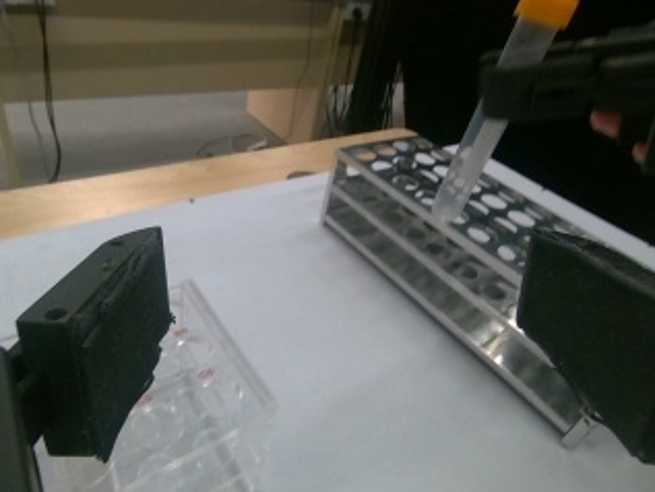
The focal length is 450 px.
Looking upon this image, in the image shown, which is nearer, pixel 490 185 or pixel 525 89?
pixel 525 89

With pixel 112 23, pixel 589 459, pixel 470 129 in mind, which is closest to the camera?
pixel 470 129

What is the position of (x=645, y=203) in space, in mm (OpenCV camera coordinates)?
(691, -92, 1021)

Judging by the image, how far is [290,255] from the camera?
35.7 centimetres

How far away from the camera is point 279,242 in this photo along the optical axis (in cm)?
36.7

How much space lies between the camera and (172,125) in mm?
2103

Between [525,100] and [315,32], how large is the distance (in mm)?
1644

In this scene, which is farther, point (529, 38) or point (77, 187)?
point (77, 187)

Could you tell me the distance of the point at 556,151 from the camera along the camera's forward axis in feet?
3.78

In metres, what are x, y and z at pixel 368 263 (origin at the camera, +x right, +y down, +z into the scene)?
(0.033, 0.014, 0.368)

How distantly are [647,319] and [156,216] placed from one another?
352 millimetres

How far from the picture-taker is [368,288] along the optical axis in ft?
1.13

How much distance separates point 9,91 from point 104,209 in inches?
45.78

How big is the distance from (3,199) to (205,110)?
6.884 ft

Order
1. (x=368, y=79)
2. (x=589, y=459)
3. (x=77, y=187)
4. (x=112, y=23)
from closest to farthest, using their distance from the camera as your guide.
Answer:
(x=589, y=459) < (x=77, y=187) < (x=112, y=23) < (x=368, y=79)

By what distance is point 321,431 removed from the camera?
0.24 m

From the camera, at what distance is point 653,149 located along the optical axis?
19.0cm

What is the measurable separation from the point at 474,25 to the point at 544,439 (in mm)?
1240

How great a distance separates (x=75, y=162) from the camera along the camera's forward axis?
5.504 feet

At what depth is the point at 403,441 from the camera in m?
0.25

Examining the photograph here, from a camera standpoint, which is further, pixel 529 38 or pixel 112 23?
pixel 112 23

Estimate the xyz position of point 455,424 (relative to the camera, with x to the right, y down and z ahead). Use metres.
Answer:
(0.073, 0.103, 0.263)

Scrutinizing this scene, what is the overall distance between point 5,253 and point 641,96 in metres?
0.37
